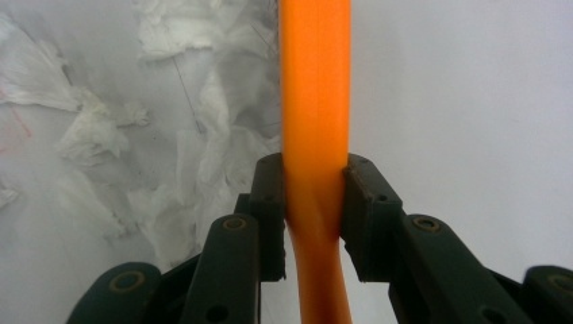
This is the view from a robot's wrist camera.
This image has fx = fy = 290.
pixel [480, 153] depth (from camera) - 20 cm
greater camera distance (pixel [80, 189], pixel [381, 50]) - pixel [381, 50]
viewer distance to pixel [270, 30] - 17 cm
